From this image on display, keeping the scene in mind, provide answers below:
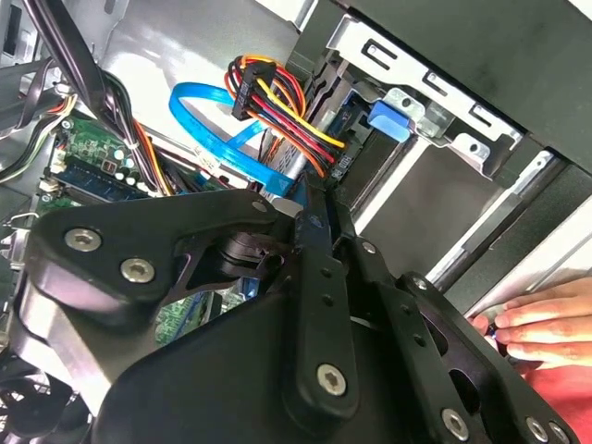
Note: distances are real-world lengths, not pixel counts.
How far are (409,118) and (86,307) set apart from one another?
0.13 metres

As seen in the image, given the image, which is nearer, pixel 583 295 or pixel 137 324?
pixel 137 324

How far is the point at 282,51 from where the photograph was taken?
277mm

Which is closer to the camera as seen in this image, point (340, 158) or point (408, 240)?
point (340, 158)

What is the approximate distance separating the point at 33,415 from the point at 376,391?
1.171 ft

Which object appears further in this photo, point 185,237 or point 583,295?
point 583,295

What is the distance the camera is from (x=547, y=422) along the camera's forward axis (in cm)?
8.4

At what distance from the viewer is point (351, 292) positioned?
0.383ft

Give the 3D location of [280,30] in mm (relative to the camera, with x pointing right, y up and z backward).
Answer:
(-10, 140, -270)

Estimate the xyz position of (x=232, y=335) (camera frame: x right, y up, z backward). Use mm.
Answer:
(-12, -23, -73)

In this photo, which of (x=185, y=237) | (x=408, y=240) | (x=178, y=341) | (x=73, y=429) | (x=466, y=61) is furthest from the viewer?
(x=73, y=429)

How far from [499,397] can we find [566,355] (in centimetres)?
35.7

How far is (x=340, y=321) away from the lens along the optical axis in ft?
0.26

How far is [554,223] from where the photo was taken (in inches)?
5.98

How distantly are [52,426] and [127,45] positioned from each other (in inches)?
12.44

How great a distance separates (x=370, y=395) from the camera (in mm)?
75

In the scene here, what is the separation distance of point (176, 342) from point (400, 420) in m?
0.05

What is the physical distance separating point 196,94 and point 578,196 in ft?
0.56

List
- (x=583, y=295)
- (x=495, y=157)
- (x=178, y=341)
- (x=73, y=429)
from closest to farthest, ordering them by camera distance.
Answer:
(x=178, y=341), (x=495, y=157), (x=73, y=429), (x=583, y=295)

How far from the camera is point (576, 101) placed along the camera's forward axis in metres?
0.13

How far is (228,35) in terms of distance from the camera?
27.1 cm

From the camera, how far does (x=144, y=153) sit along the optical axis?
0.24 metres

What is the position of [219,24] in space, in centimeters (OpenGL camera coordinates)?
(-5.5, 14.3, -26.7)
